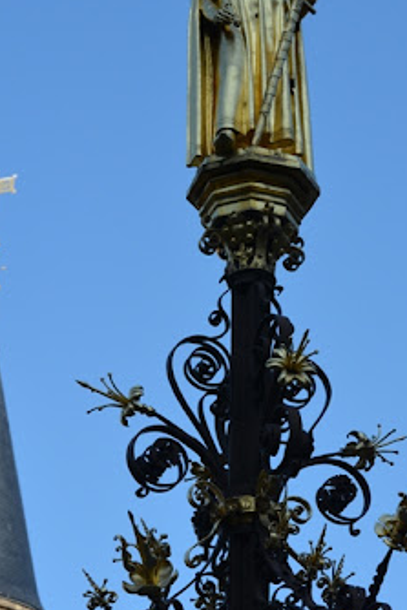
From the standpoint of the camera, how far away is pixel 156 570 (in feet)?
33.1

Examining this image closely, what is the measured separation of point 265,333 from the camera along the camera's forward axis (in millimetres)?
11457

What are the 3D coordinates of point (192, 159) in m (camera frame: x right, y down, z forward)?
(-0.06, -0.83, 11.90)

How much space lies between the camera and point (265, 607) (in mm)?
10590

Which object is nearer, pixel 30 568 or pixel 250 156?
pixel 250 156

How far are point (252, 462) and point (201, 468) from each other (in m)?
0.28

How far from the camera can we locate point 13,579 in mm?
55726

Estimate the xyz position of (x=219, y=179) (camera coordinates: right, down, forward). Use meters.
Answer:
(0.09, -0.71, 11.85)

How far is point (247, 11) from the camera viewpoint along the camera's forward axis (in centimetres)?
1223

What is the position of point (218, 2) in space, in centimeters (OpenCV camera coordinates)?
(9, -177, 1226)

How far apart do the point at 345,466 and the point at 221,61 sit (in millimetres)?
2617

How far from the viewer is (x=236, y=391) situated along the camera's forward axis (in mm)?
11283

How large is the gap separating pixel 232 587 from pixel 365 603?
1.02m

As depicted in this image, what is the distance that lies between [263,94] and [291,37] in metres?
0.41

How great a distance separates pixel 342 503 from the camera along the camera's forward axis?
11.0 metres

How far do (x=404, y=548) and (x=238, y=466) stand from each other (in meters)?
1.32

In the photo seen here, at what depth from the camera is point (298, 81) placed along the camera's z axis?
12.3 m

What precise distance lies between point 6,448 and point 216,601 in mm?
49492

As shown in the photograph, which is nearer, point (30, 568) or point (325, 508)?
point (325, 508)

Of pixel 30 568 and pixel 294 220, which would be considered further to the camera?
pixel 30 568

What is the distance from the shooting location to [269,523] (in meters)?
10.6
